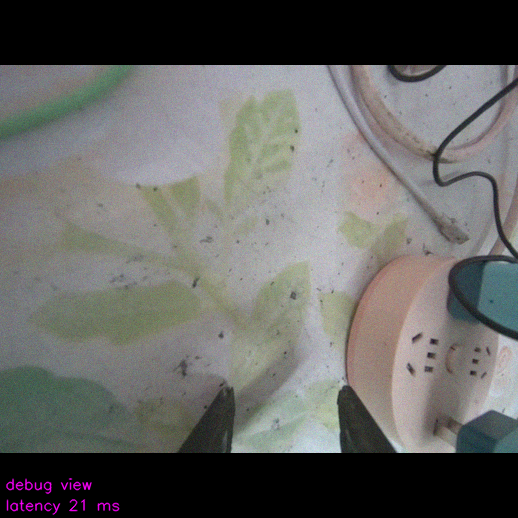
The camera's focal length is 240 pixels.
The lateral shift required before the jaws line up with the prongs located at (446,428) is 3.1 inches to the right.
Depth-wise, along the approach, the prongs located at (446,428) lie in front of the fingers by 0.3 inches.
